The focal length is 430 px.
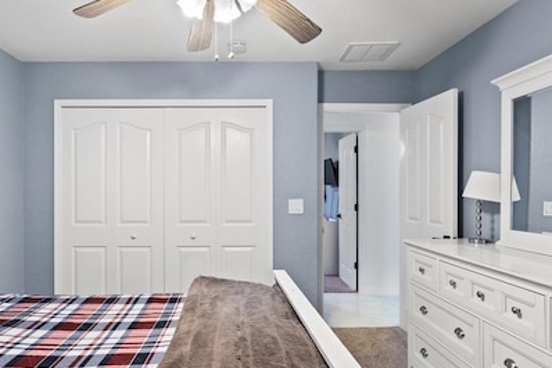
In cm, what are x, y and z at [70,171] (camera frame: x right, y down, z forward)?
(-185, -11, 368)

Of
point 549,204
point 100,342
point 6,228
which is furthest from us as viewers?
point 6,228

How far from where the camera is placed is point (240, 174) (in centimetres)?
381

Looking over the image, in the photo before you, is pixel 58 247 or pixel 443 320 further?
pixel 58 247

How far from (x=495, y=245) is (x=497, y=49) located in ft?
4.22

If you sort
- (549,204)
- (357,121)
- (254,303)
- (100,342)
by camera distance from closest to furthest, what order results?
(100,342), (254,303), (549,204), (357,121)

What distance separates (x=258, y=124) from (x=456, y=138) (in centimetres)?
160

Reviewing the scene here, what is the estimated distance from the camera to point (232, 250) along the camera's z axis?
3782 millimetres

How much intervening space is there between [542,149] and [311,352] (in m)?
1.89

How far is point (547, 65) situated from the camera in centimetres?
245

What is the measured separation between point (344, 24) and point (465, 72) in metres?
1.05

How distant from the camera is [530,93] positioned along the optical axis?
8.61ft

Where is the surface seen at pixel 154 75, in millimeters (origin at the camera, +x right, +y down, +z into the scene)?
(-1085, -954, 3748)

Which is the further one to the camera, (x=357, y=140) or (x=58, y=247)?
(x=357, y=140)

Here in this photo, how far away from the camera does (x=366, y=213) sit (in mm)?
5699

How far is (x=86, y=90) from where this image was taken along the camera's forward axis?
3706mm

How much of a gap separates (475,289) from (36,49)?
3.52m

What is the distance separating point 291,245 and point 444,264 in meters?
1.50

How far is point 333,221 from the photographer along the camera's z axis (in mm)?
7061

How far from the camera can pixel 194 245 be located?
12.3 ft

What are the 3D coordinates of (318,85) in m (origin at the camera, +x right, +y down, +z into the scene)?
(0.38, -0.92, 4.11)

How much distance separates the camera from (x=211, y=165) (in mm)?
3775

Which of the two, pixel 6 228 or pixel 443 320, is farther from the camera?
pixel 6 228
